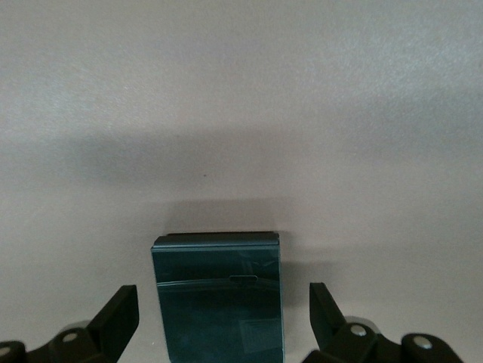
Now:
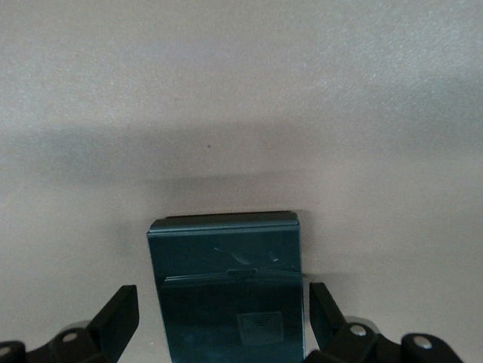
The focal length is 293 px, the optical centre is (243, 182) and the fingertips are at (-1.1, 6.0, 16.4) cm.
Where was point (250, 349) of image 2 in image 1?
[238, 350]
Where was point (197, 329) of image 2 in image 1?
[191, 331]
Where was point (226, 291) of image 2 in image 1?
[218, 297]
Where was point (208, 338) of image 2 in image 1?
[201, 340]
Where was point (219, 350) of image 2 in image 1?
[211, 351]
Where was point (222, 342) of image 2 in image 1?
[213, 343]
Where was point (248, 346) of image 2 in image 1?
[236, 348]
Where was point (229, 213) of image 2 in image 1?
[222, 231]
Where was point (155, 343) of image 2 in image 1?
[155, 343]
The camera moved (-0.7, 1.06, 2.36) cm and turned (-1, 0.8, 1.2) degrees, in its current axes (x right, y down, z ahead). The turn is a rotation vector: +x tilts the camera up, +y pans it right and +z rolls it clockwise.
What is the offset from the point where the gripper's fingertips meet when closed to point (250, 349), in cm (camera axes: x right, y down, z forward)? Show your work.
Same point in image 1: (238, 350)
Lens distortion: small
With the camera's turn undone = (238, 350) rotated by (1, -0.8, -1.2) degrees = (237, 343)
Disparity in x = 237 - 250 = -13 px
Pixels from centre = 237 - 243 = -6 px
Depth = (focal length · move right - pixels from centre · move ahead) / disparity = (293 · (-0.7) - (-6) · 2.36) / (-13) = (-205.1 - (-14.16)) / (-13) = -190.94 / (-13) = 14.7 cm
Right of the camera = (x - centre x) · depth / focal length = (250 - 243) · 14.7 / 293 = 0.4 cm
Down from the camera = (y - centre y) · depth / focal length = (349 - 182) · 14.7 / 293 = 8.4 cm
Offset = (right, down, depth) - fingertips = (0.4, 8.4, 14.7) - (-1.1, 6.0, 16.4) = (1.5, 2.4, -1.7) cm
Between the fingers? no
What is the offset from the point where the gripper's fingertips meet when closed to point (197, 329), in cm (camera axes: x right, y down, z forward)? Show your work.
Same point in image 1: (191, 331)
Lens distortion: small
With the camera's turn undone = (191, 331) rotated by (1, -0.8, -1.2) degrees = (190, 326)
Disparity in x = 190 - 197 = -7 px, too small to triangulate
Estimated depth ≈ 14.5 cm
Right of the camera = (x - centre x) · depth / focal length = (197 - 243) · 14.5 / 293 = -2.3 cm
Down from the camera = (y - centre y) · depth / focal length = (329 - 182) · 14.5 / 293 = 7.3 cm
Offset = (right, down, depth) - fingertips = (-2.3, 7.3, 14.5) - (-1.1, 6.0, 16.4) = (-1.2, 1.3, -1.9) cm
Between the fingers? maybe
